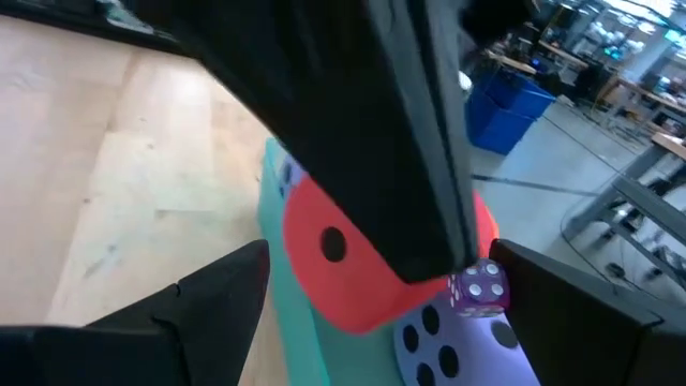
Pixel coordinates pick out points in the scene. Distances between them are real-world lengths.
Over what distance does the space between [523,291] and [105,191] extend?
0.979 feet

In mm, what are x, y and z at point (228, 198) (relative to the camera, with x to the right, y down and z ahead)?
(-106, 2, 315)

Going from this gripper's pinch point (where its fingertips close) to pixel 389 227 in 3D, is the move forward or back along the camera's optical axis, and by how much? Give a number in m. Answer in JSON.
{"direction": "back", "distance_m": 0.038}

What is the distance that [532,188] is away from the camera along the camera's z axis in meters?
2.881

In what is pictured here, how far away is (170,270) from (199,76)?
32.9 centimetres

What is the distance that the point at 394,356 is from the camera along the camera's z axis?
0.247 metres

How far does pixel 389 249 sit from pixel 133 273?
0.219 meters

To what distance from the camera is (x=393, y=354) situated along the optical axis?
248 millimetres

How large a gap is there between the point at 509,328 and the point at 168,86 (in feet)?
1.454

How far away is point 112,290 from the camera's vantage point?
21.5 centimetres

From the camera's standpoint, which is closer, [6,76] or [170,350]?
[170,350]

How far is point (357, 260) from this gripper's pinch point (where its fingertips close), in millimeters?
45

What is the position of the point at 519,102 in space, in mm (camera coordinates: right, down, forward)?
(1513, -824, 3004)

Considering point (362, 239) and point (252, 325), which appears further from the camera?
point (362, 239)

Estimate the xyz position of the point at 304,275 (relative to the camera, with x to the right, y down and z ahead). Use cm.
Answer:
(-2.1, 4.0, 17.7)

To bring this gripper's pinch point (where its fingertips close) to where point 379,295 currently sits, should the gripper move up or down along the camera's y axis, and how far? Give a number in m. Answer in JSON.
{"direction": "down", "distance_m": 0.024}

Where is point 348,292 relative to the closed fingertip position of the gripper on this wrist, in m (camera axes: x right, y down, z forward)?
(-0.009, 0.025, 0.049)

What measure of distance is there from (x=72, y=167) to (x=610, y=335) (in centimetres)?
34.7

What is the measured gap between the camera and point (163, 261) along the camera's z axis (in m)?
0.242

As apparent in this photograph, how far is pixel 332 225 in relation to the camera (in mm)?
161

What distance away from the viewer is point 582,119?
16.509ft

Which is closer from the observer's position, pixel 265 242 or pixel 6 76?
pixel 265 242

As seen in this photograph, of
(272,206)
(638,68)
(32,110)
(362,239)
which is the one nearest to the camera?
(362,239)

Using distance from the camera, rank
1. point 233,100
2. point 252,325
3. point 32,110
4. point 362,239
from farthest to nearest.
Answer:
point 233,100
point 32,110
point 362,239
point 252,325

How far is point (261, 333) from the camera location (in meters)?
0.228

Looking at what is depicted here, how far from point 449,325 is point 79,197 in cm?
27.6

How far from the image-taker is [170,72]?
456 mm
